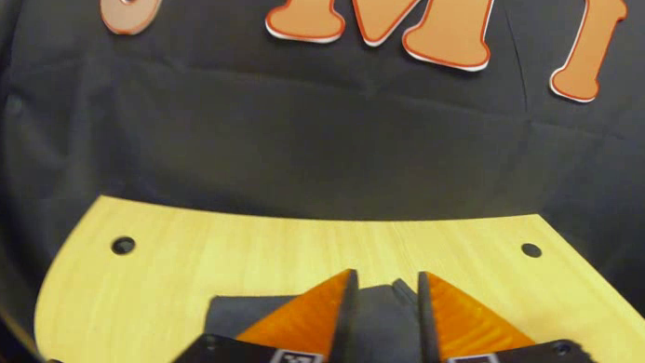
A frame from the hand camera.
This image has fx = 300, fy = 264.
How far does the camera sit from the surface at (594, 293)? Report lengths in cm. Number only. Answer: 42.7
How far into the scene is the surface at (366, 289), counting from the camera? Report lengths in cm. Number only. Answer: 47.1
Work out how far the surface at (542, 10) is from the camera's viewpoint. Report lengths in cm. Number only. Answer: 32.3
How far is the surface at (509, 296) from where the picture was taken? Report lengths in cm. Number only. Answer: 44.5
